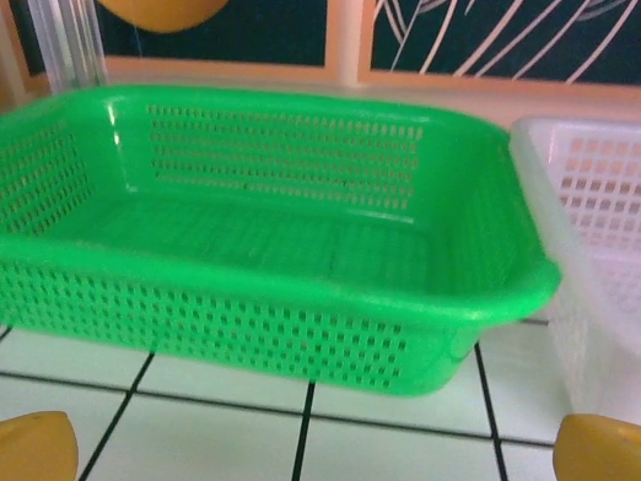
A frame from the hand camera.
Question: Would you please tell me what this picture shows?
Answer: The picture shows an empty green plastic basket with perforated sides on a white surface with dark grid lines, with part of a white perforated container to its right and yellowish-orange shapes at the lower corners and top edge.

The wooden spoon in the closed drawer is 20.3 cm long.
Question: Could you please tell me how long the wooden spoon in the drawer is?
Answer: The wooden spoon is 20.3 cm long.

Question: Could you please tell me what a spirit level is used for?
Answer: A spirit level is used to check whether a surface is perfectly horizontal or vertical.

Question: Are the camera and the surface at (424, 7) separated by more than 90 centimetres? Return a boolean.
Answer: false

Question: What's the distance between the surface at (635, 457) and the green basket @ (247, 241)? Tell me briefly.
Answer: Roughly 34.1 centimetres in a straight line.

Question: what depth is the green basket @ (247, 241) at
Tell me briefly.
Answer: Approximately 39.5 centimetres.

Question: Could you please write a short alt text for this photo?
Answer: A green plastic basket sits on a white surface with dark grid lines, beside a white basket.

